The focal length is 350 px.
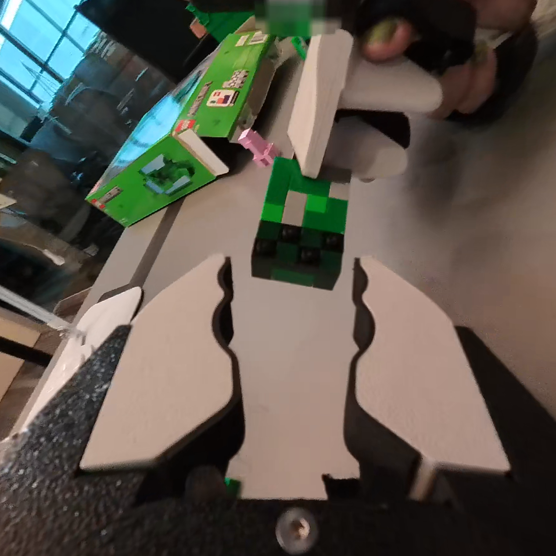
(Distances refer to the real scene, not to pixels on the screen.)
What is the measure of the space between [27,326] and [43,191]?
1.28 metres

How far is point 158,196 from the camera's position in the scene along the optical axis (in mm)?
530

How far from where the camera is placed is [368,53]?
142 millimetres

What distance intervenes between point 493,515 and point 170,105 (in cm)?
57.8

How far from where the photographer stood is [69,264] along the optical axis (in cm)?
363.8

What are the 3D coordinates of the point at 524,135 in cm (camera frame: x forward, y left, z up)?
(18.5, -13.3, 7.7)

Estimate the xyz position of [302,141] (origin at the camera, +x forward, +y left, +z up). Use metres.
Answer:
(0.138, -0.010, 0.053)

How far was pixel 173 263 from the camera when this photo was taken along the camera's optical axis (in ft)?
1.36

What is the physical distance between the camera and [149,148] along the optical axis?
0.45 m

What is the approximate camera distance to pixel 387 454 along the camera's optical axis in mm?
67

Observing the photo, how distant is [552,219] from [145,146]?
0.46 metres

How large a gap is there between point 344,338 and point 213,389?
0.427ft

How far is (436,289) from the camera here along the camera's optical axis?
0.17 meters

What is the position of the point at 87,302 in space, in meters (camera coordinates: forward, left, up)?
(0.552, 0.286, -0.036)

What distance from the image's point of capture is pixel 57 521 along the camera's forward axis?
0.06 metres

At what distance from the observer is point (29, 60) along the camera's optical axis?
16.417ft

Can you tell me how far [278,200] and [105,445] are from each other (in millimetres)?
100

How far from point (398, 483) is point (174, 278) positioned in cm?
35.7
